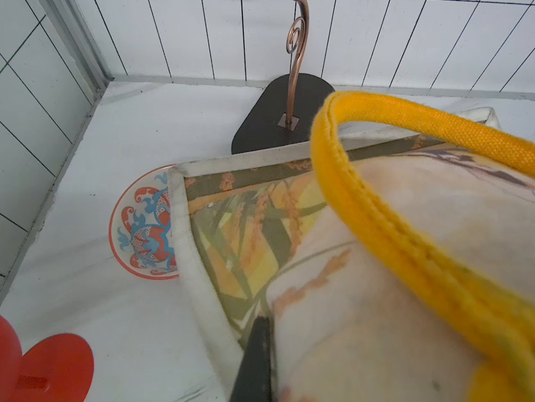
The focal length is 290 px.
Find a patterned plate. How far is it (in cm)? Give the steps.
Location: (139, 221)
Edge pixels: (138, 179), (145, 278)
Span in the image = √((145 - 138)² + (278 - 179)²) = 99 px
Physical span ≈ 9.9 cm
Distance from the camera = focal length × physical span / span in the image = 290 × 9.9 / 99 = 29.0 cm
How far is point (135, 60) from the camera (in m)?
0.47
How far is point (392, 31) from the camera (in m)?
0.44
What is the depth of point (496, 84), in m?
0.51
